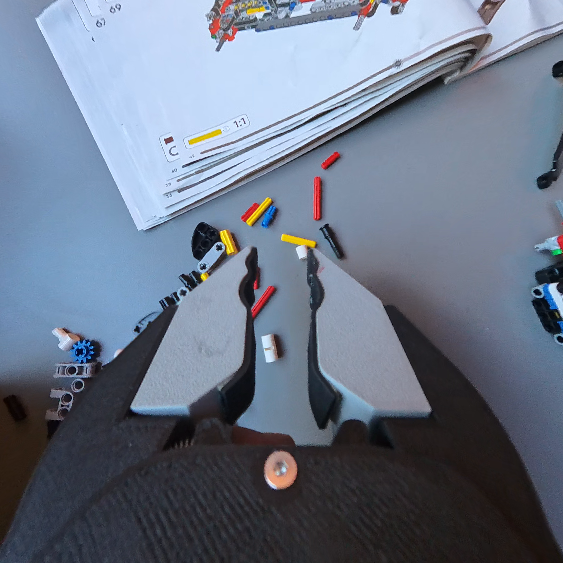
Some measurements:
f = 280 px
In this picture, how far from the camera is the surface at [340, 90]? Use cm. A rough figure will do.
=> 18 cm
In this picture, how far from the camera is the surface at [242, 17]? Use cm. A rough figure will do.
=> 20 cm
In this picture, how far from the camera is the surface at [315, 134]? Use cm. A rough figure will do.
=> 19 cm
In this picture, how far from the camera is the surface at [426, 262]? Use cm. A rough figure will do.
=> 19 cm
